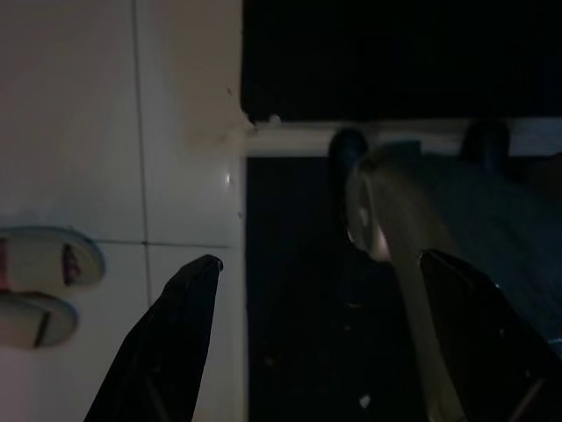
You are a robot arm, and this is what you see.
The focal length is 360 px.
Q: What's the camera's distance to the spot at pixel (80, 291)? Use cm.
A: 75.2 cm
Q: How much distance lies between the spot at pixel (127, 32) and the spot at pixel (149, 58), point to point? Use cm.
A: 6.1 cm
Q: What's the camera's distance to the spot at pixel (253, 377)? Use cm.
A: 76.7 cm
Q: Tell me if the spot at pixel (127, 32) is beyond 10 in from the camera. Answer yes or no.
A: yes
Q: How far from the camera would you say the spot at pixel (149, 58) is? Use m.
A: 0.665 m
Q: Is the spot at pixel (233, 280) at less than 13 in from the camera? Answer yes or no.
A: no
